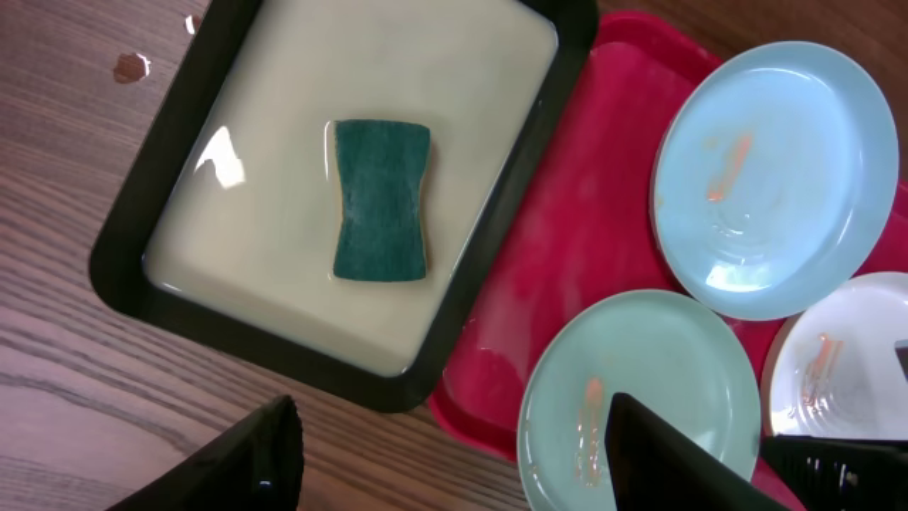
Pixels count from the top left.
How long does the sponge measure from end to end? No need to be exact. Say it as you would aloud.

Three inches

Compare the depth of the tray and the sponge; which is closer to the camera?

The sponge

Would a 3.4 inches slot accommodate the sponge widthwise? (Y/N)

Y

